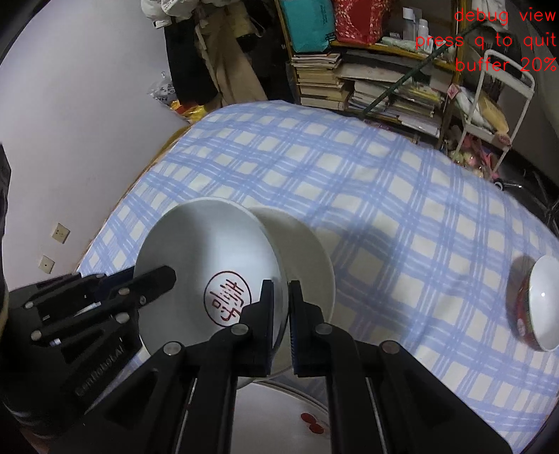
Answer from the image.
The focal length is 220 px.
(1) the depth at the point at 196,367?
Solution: 6.2 centimeters
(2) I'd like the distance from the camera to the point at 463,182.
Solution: 21.6 centimeters
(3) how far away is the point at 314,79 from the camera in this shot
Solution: 75.9 centimeters
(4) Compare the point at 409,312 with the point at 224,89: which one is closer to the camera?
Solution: the point at 409,312
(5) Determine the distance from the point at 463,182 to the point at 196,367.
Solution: 34.2 centimeters
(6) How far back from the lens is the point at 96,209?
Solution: 84.8 centimeters
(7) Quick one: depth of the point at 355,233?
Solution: 21.1 centimeters
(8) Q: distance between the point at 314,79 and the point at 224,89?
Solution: 41.7 centimeters
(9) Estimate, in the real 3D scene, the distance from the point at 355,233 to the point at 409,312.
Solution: 9.7 centimeters
